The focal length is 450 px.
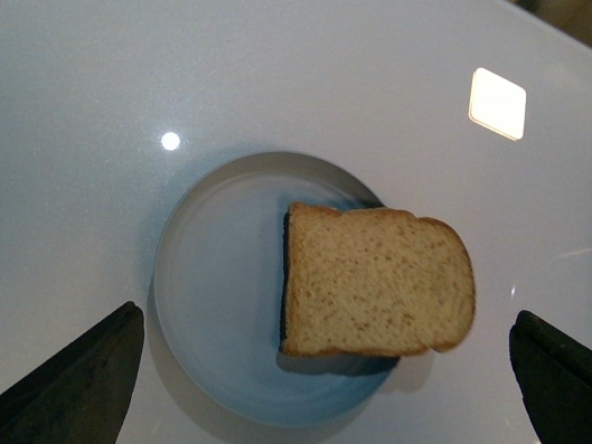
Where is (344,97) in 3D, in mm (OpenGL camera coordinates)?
(45, 116, -420)

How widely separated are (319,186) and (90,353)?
298 mm

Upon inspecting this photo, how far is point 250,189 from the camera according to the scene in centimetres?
34.8

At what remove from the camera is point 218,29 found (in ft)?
1.298

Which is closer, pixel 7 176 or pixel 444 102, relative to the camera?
pixel 7 176

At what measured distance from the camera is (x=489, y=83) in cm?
50.5

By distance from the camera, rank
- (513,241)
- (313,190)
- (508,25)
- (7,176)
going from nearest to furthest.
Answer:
(7,176) < (313,190) < (513,241) < (508,25)

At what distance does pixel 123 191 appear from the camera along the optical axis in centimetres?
32.0

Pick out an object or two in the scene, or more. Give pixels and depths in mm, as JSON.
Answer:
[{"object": "plate", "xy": [212, 290], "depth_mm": 315}]

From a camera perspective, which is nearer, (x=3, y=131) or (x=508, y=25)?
(x=3, y=131)

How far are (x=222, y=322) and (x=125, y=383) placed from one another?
22.4 centimetres

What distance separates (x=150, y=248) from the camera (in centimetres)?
31.4

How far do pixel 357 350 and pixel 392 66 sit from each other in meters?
0.295

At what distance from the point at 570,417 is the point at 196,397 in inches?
10.05

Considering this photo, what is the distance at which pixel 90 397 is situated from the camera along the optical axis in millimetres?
76

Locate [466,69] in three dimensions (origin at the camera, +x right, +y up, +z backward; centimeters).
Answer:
(18.8, 16.8, -49.8)

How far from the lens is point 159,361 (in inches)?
11.53

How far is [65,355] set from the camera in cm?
7.8
